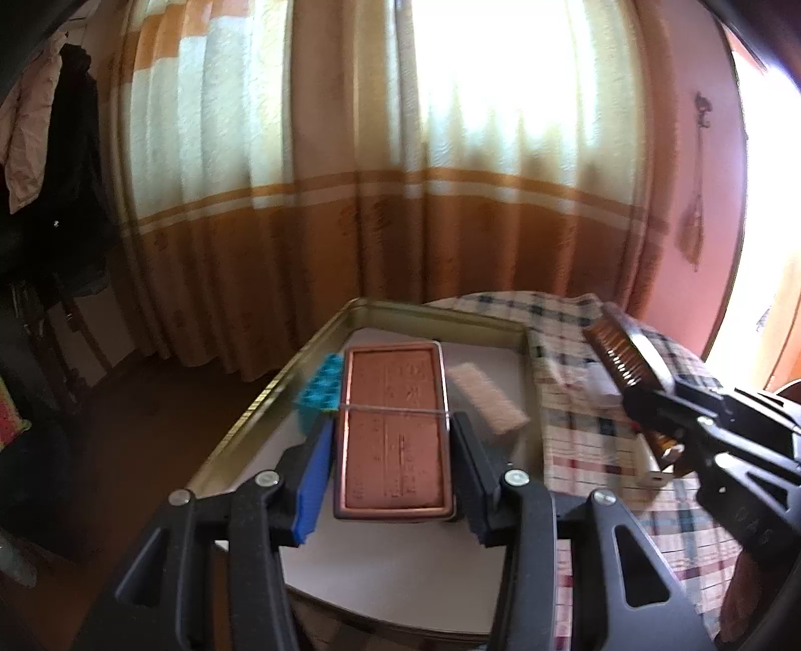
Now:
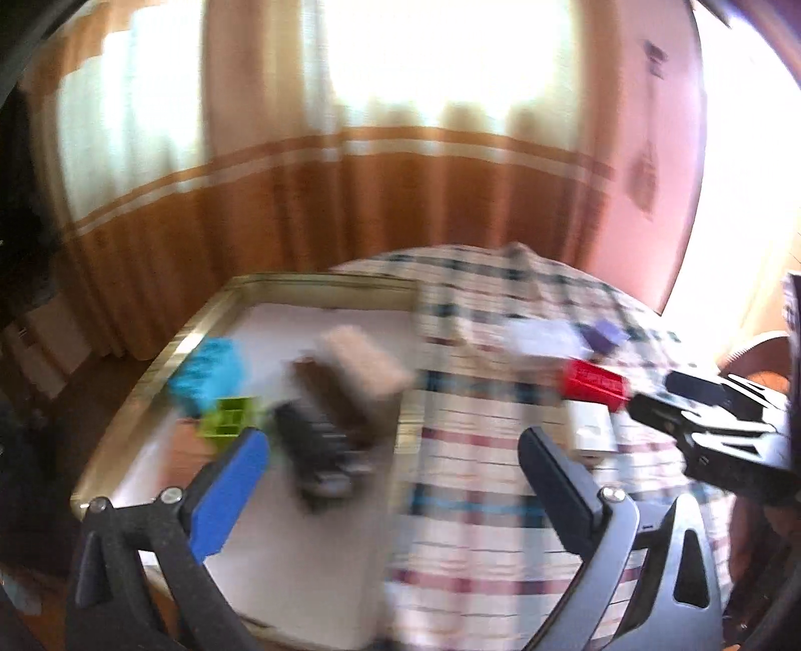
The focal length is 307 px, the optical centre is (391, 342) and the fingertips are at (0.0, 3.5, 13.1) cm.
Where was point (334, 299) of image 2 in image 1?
[436, 331]
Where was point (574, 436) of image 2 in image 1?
[645, 462]
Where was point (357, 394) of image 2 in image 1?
[485, 427]
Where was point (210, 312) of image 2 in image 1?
[323, 331]
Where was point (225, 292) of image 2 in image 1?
[340, 315]
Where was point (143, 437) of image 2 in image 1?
[257, 445]
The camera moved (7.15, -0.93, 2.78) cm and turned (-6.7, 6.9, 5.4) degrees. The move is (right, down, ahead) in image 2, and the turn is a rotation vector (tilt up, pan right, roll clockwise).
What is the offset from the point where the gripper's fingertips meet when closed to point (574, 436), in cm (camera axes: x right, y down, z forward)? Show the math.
In image 1: (645, 462)
Lens distortion: too large to triangulate
Depth ≈ 18.4 cm
Right of the camera ≈ 13.1 cm
Down from the camera ≈ 6.7 cm
Offset = (right, down, depth) − fingertips = (13.1, 6.7, 18.4) − (0.0, 3.5, 13.1) = (13.1, 3.2, 5.3) cm
Between the fingers? no
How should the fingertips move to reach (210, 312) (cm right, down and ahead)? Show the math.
In image 1: (323, 331)
Lens distortion: too large to triangulate
Depth ≈ 25.0 cm
Right of the camera ≈ -17.0 cm
Down from the camera ≈ -2.8 cm
Offset = (right, down, depth) − fingertips = (-17.0, -2.8, 25.0) − (0.0, 3.5, 13.1) = (-17.0, -6.3, 11.9) cm
Between the fingers? no
